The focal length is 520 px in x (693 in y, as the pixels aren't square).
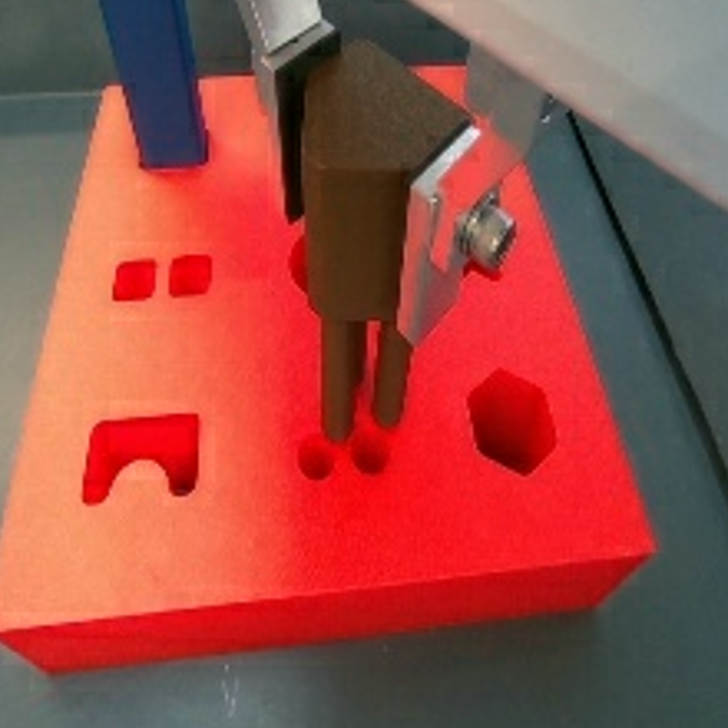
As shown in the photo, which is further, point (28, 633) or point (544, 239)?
point (544, 239)

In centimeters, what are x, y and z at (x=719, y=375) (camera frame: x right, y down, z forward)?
(17.7, 0.4, 26.4)

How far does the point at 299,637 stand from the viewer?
0.205 m

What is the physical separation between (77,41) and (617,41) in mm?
393

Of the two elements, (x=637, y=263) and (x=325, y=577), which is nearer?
(x=325, y=577)

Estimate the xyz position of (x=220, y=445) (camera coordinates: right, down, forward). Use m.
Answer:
(-0.055, 0.023, 0.193)

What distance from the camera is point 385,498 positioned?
0.620ft

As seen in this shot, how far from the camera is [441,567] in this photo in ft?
0.588

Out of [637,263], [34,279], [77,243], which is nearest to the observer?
[77,243]

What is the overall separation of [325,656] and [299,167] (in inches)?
5.75

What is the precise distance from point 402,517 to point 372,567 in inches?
0.69

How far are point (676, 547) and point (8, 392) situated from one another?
1.076ft

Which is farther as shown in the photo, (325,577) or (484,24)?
(325,577)

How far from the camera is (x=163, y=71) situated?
22.7 cm

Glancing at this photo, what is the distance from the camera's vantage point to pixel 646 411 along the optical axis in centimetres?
27.3

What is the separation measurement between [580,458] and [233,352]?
0.141 meters

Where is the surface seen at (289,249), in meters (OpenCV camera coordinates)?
(-0.035, -0.040, 0.239)

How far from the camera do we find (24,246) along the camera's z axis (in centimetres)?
29.7

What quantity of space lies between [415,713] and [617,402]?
0.158m

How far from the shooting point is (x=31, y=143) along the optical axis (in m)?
0.337

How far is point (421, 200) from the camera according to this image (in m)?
0.114

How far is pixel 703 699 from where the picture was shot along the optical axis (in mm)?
214

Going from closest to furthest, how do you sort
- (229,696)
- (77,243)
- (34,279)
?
(229,696)
(77,243)
(34,279)
